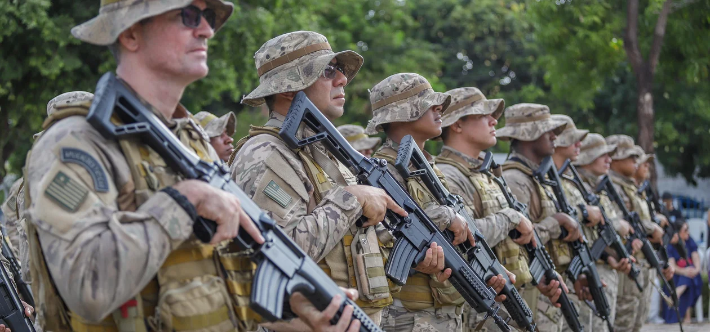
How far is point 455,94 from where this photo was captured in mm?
6141

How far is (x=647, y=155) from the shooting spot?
14297 millimetres

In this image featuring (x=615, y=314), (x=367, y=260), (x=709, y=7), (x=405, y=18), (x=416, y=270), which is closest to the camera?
(x=367, y=260)

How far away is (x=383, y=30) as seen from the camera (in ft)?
83.0

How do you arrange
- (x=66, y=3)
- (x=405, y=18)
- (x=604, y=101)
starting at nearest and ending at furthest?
(x=66, y=3) < (x=604, y=101) < (x=405, y=18)

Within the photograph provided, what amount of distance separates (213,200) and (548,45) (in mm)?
15705

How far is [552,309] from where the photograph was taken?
6.55 m

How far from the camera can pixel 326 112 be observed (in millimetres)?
4109

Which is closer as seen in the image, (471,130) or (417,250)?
(417,250)

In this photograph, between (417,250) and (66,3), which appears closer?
(417,250)

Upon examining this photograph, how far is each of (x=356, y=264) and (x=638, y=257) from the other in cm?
788

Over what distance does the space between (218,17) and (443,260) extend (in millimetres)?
2242

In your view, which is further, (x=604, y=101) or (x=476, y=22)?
(x=476, y=22)

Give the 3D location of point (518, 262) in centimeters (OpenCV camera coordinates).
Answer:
(129, 76, 582)

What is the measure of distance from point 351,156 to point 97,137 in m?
1.67

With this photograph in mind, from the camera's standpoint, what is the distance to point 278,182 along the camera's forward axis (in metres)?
3.60

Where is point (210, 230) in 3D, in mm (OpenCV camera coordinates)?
(-495, 221, 2527)

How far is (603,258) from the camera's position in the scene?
28.1ft

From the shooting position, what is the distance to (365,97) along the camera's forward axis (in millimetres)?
24750

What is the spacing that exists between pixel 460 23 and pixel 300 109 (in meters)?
25.4

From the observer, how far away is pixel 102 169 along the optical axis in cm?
244

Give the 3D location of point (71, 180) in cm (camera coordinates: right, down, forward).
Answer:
(-91, 5, 237)

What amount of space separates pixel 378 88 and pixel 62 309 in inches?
130
